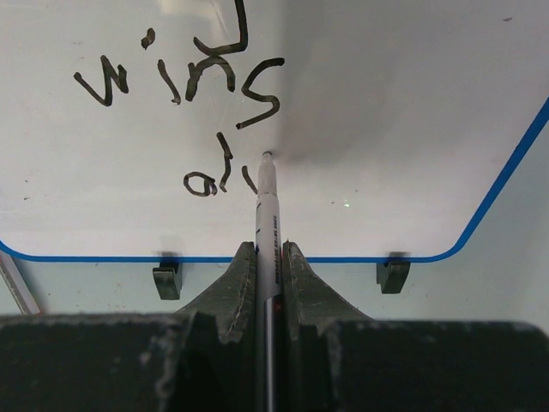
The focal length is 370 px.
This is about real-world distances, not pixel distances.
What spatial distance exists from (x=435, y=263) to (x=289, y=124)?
0.560ft

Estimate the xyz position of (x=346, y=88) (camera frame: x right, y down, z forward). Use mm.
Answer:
(29, -48, 151)

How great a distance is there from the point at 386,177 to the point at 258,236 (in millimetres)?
84

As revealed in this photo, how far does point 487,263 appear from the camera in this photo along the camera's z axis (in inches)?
10.60

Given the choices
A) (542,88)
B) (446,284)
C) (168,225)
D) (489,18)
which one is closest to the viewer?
(489,18)

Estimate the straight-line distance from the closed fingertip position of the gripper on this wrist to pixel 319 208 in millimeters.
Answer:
65

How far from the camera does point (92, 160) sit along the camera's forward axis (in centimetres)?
18.1

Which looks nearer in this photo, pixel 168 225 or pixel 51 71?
pixel 51 71

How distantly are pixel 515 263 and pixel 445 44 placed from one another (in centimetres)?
20.3

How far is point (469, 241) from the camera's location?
0.882ft

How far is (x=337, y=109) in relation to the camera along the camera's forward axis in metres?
0.158

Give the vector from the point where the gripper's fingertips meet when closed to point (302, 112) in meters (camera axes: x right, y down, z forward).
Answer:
(0.013, -0.058, 0.010)

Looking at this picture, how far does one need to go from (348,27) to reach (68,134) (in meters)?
0.131

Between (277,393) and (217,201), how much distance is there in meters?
0.132

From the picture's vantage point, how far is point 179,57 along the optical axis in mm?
141

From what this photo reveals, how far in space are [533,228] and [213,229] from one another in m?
0.232

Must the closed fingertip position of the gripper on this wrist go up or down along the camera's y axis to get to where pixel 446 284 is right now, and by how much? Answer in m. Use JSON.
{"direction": "down", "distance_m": 0.040}

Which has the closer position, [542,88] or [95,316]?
[95,316]

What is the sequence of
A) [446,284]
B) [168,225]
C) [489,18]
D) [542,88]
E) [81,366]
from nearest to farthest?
[81,366] < [489,18] < [542,88] < [168,225] < [446,284]

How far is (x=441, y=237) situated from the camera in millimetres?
225

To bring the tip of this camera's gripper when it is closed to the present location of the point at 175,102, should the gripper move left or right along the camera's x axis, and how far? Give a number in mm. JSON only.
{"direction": "left", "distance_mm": 41}

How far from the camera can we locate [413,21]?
5.13 inches

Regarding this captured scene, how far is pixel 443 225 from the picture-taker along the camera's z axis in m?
0.217

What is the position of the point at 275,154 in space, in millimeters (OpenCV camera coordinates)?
(1, -25, 178)

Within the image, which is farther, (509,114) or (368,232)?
(368,232)

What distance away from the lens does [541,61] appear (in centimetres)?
14.1

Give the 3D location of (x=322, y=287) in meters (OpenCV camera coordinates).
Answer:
(0.013, 0.021, 0.097)
